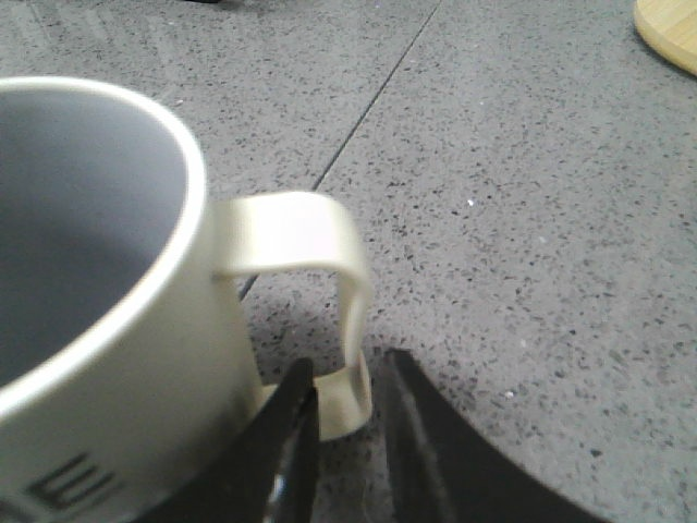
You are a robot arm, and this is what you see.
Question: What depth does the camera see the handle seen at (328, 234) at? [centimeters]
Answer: 8.9 cm

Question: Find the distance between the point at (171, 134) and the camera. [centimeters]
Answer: 8.9 cm

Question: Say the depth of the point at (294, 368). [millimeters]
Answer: 105 mm

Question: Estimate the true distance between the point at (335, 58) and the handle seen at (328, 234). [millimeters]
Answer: 234 mm

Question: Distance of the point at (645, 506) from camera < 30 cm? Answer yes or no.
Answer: Yes

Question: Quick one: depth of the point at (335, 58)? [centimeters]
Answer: 29.9 cm

